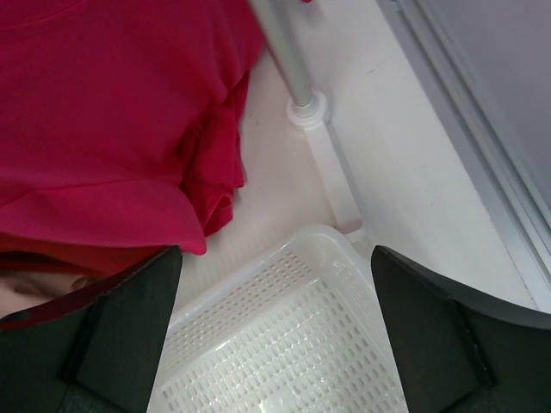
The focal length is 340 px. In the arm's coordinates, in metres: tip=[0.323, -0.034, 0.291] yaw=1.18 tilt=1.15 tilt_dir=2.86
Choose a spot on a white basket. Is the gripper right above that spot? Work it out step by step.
White basket: pixel (287, 335)
Where the gripper would land: (334, 284)
Offset right in the picture ≈ -0.059 m
Offset up in the picture ≈ -0.060 m
Picture right, in the arm's axes = (cos(yaw), sin(yaw)) = (cos(1.18), sin(1.18)) = (0.381, 0.925)
Picture up, in the arm's axes = (-sin(yaw), cos(yaw)) = (-0.925, 0.381)
Move = offset right · picture right + offset up · picture up = -0.059 · (0.381, 0.925) + (-0.060) · (-0.925, 0.381) = (0.033, -0.077) m
Goal = tip + move = (0.323, -0.034) + (0.033, -0.077) = (0.356, -0.111) m
Length of the move = √(0.033² + (-0.077)²) = 0.084 m
Lined up (within 0.02 m)? 0.084 ≥ 0.02, so no
